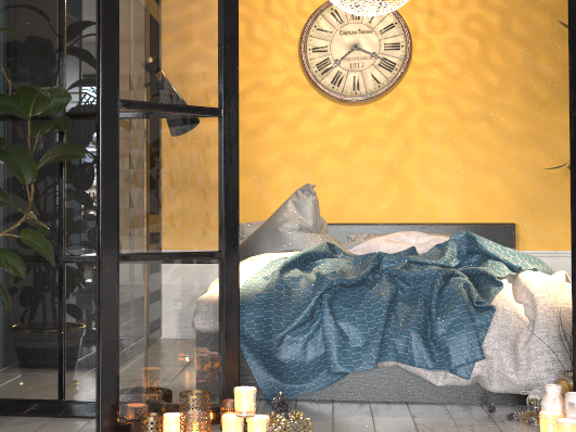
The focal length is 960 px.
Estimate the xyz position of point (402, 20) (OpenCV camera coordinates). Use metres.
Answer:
(0.75, -1.28, 6.36)

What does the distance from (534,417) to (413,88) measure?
3016mm

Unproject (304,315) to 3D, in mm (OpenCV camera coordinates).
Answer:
(66, 422, 4126)

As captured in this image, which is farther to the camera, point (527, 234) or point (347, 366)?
point (527, 234)

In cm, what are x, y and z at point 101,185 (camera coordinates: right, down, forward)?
(-66, -11, 334)

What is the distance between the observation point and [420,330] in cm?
415

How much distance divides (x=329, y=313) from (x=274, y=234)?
1.39 m

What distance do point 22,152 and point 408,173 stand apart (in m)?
3.50

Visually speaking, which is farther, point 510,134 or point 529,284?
point 510,134

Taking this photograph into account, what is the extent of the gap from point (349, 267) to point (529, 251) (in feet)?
7.43

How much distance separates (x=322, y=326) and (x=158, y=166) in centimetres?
109

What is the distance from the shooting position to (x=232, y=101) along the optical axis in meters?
3.76

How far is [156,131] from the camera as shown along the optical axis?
3.52 metres

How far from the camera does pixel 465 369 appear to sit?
4090 millimetres

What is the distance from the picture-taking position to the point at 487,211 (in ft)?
20.9

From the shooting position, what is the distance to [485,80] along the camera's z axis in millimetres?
6382

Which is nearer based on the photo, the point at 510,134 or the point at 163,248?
the point at 163,248

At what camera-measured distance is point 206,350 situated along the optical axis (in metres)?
3.67

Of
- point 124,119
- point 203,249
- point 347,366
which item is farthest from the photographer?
point 347,366

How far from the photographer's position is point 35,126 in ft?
11.7

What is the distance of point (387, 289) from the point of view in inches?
170

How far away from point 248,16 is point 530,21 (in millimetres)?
1825

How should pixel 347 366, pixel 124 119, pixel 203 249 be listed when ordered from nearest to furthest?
pixel 124 119
pixel 203 249
pixel 347 366
